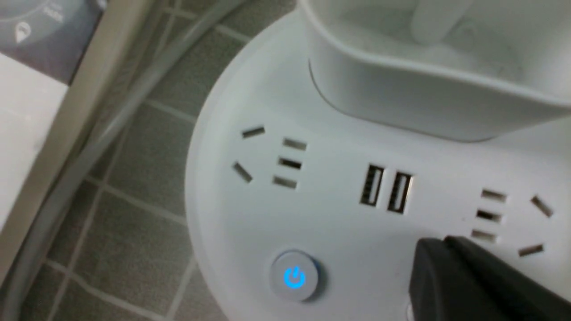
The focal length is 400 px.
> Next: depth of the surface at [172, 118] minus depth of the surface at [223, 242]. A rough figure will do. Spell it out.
three centimetres
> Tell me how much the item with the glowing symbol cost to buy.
The photo can't show what it cost, so I can't tell.
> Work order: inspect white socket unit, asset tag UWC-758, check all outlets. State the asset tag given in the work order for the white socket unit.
The asset tag is UWC-758.
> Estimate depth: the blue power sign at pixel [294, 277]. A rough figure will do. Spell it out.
thirteen centimetres
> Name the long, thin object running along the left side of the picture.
A grey cable or hose
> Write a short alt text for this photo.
A rounded white power strip with sockets and USB ports sits on a grey tiled surface, with a white container on top.
